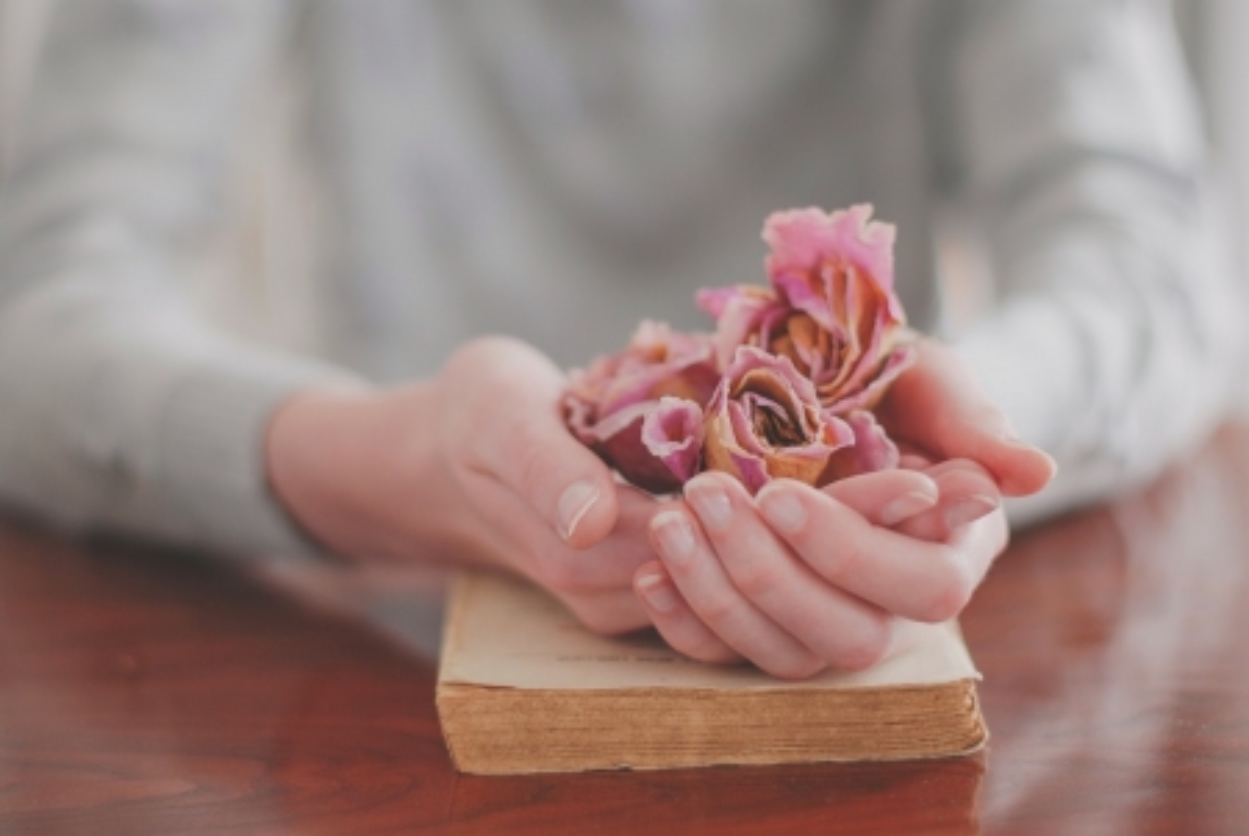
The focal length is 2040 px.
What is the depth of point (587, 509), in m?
0.469
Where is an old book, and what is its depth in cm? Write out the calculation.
Location: (673, 695)
Opposite edges: (439, 679), (983, 723)
Apparent size = √((983 - 439)² + (723 - 679)²) = 546 px
True size ≈ 12.8 cm
Depth = focal length × true size / apparent size = 2040 × 12.8 / 546 = 47.8 cm
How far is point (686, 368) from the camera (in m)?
0.501
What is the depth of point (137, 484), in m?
0.680
